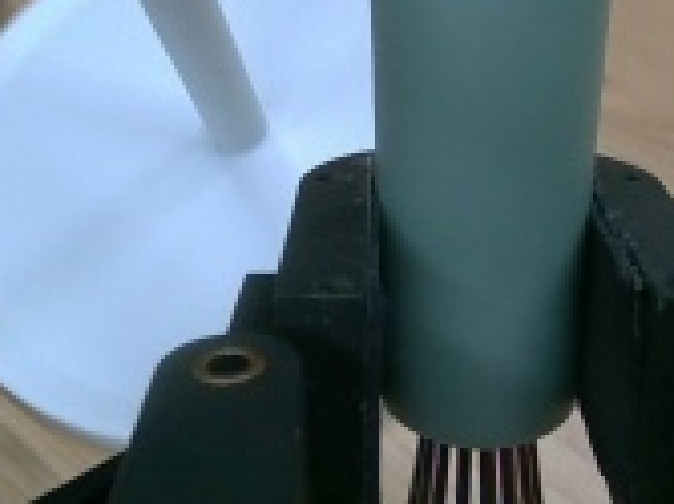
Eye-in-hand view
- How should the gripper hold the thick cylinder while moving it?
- Grip firmly from both sides, keeping it upright.
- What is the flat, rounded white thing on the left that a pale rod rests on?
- It looks like a white disc or round base lying on a wooden surface.
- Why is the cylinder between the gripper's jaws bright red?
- It isn't red; the cylinder between the jaws is a muted green-teal colour.
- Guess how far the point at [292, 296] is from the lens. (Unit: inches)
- 3.0 inches
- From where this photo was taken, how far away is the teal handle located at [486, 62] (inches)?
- 3.0 inches
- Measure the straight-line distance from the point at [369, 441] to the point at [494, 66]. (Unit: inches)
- 1.4 inches
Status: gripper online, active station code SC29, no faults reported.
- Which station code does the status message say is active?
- The active station code is SC29.
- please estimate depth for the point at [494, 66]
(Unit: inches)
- 3.0 inches
